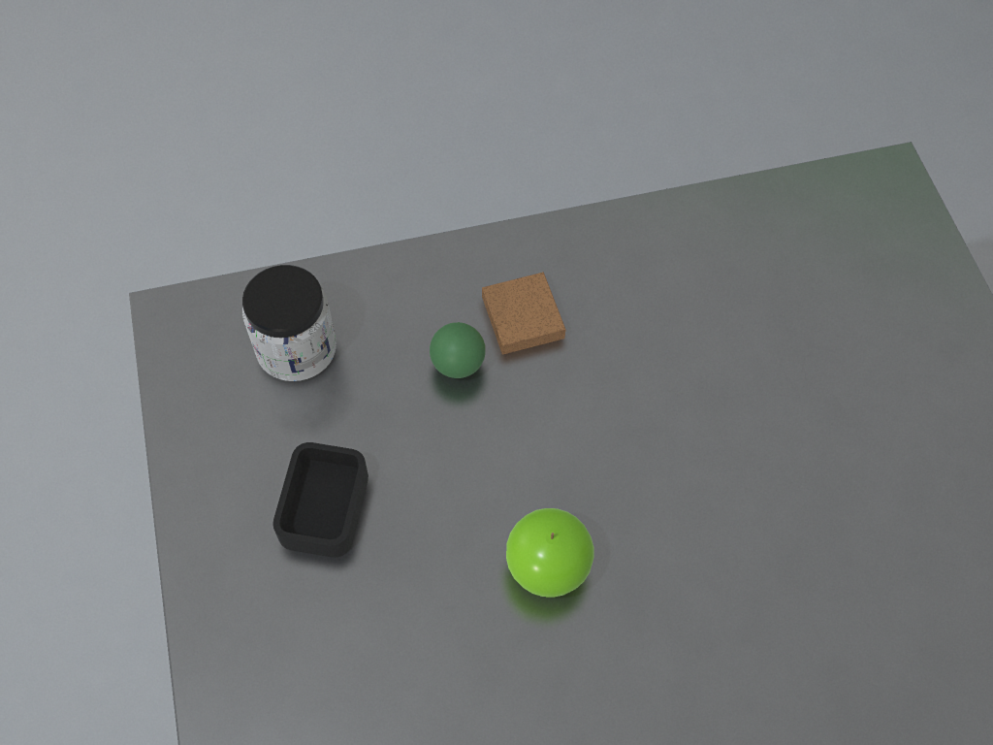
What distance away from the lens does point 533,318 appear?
47.24 inches

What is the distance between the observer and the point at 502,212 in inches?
92.23

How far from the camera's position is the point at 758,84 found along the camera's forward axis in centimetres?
251.4

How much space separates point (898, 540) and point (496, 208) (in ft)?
4.559

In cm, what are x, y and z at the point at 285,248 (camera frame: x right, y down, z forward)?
(-41.8, -24.5, 229.5)

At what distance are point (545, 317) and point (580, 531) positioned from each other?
0.842 feet

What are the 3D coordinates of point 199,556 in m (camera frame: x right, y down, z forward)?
(-0.281, 0.174, 1.094)

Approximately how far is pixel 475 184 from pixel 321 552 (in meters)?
1.408

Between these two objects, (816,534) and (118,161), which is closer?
(816,534)

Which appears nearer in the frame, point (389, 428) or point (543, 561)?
point (543, 561)

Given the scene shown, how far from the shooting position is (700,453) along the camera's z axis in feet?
3.774

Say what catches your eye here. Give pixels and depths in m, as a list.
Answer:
- tray (321,500): 1.119 m
- box (523,312): 1.203 m

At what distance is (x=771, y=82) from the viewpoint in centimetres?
251.7

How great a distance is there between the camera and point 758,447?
1.154 m

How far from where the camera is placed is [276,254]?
2288 mm

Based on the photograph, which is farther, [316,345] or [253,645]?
[316,345]

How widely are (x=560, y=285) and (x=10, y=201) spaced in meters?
1.545

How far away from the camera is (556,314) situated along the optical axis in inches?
47.34
